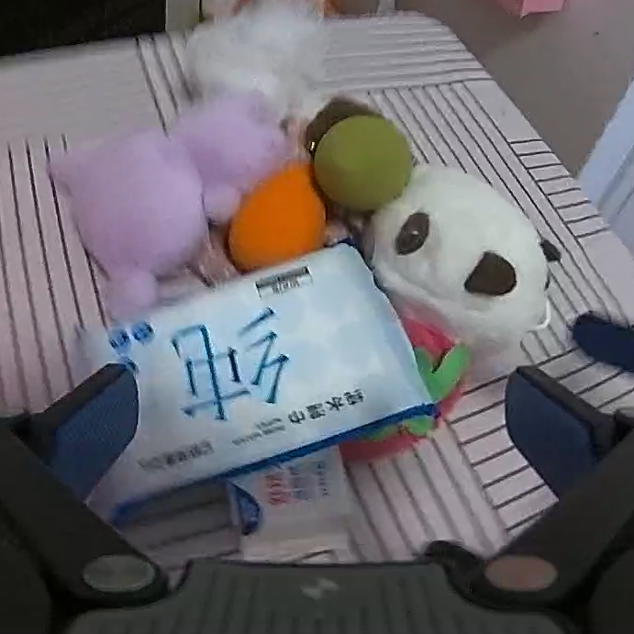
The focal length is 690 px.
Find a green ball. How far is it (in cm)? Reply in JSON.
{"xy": [362, 160], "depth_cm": 28.7}
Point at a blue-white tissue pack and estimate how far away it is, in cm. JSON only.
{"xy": [260, 375], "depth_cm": 25.1}
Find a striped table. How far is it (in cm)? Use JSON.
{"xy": [494, 91], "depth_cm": 45.8}
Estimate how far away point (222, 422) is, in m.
0.240
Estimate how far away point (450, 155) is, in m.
0.405
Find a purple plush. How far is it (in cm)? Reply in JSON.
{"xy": [163, 192], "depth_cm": 29.4}
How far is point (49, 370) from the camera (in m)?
0.272
